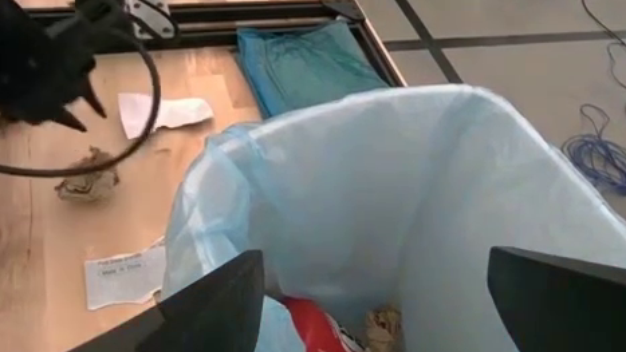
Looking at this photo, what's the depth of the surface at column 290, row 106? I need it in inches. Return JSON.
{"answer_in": 23.0}
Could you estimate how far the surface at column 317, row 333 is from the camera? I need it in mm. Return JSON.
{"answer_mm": 301}
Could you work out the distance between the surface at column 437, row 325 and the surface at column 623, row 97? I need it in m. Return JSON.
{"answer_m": 2.445}
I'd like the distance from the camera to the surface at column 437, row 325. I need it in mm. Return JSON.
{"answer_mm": 280}
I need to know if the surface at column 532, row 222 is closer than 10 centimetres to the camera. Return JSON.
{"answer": false}
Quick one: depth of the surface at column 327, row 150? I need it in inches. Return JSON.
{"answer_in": 8.3}
